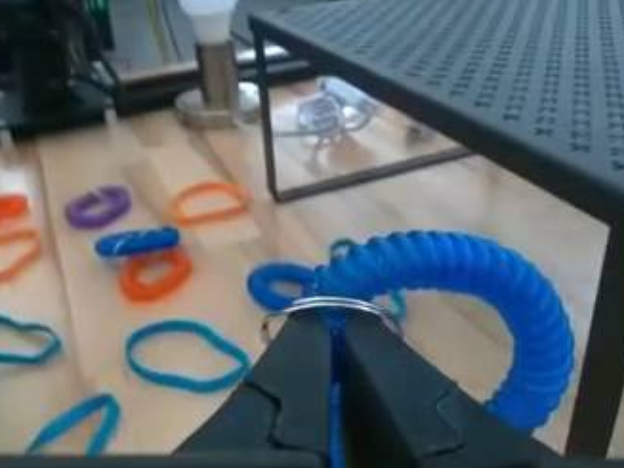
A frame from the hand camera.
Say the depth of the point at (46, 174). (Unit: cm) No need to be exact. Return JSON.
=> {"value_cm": 53}
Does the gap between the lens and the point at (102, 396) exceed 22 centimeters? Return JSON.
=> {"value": true}
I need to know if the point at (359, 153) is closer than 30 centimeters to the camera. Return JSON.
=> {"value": false}
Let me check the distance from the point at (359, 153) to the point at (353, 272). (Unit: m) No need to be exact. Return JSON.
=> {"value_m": 0.44}
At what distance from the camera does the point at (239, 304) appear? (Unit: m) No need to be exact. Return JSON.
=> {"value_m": 0.36}
